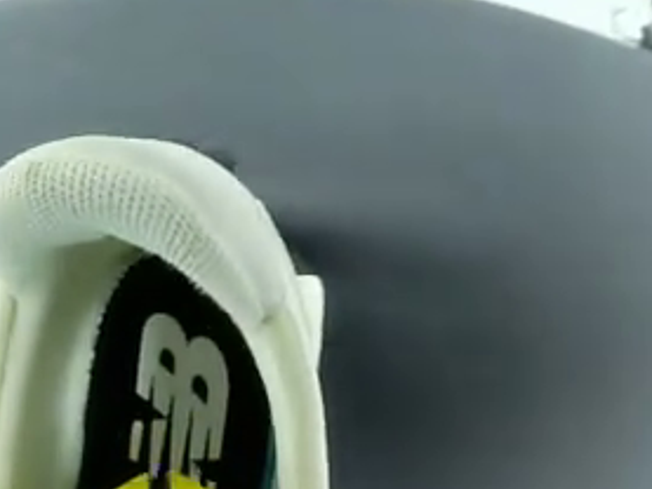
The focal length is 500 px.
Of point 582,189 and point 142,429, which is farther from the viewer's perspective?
point 582,189

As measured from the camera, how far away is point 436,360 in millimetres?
182

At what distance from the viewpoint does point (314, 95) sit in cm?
19.8

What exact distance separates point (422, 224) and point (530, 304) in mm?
57

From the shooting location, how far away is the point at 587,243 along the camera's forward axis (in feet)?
0.680

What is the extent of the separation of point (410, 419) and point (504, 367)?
4.5cm

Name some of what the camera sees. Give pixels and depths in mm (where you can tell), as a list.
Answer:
- white logo [175, 382]: 121 mm
- padded mesh collar [90, 193]

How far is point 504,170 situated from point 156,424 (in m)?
0.170

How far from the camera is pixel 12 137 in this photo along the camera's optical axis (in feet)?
0.568

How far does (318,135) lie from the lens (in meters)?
0.194

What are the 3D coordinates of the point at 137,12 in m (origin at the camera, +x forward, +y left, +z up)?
(0.196, 0.077, 0.107)

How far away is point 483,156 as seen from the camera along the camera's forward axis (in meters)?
0.206

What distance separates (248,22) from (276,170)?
0.237ft

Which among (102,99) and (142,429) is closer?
(142,429)

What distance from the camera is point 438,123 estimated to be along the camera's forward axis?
0.205 m

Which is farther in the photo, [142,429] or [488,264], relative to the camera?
[488,264]

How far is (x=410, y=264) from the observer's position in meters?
0.189

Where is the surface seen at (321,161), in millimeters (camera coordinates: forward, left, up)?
(192, 1, 32)
